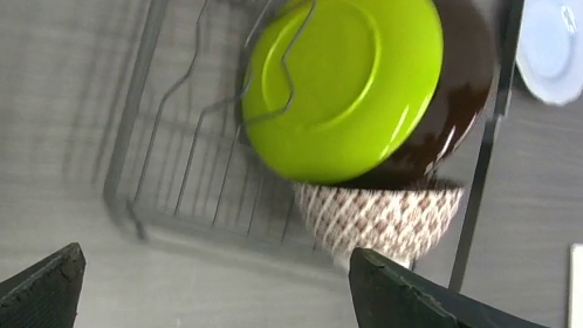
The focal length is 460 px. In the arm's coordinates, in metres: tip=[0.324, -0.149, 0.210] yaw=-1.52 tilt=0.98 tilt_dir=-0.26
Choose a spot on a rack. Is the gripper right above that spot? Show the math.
Rack: at (187, 173)
Where the gripper would land: (109, 236)
Offset right in the image ≈ 0.057 m
Offset up in the image ≈ 0.046 m
Image right, in the arm's axes = (cos(yaw), sin(yaw)) = (cos(-1.52), sin(-1.52)) = (0.051, -0.999)
Image up, in the arm's axes = (-sin(yaw), cos(yaw)) = (0.999, 0.051)
Move = offset right · image right + offset up · image up = 0.057 · (0.051, -0.999) + 0.046 · (0.999, 0.051) = (0.049, -0.055) m
Goal = tip + move = (0.324, -0.149) + (0.049, -0.055) = (0.373, -0.204) m
Distance to move = √(0.049² + (-0.055)²) = 0.074 m
Lined up (within 0.02 m)? 0.074 ≥ 0.02, so no
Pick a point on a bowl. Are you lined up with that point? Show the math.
Bowl: at (398, 224)
Where the gripper would land: (109, 236)
Offset right in the image ≈ 0.145 m
Offset up in the image ≈ 0.009 m
Image right, in the arm's axes = (cos(yaw), sin(yaw)) = (cos(-1.52), sin(-1.52)) = (0.051, -0.999)
Image up, in the arm's axes = (-sin(yaw), cos(yaw)) = (0.999, 0.051)
Move = offset right · image right + offset up · image up = 0.145 · (0.051, -0.999) + 0.009 · (0.999, 0.051) = (0.016, -0.144) m
Goal = tip + move = (0.324, -0.149) + (0.016, -0.144) = (0.340, -0.293) m
Distance to move = √(0.016² + (-0.144)²) = 0.145 m
Lined up (within 0.02 m)? 0.145 ≥ 0.02, so no
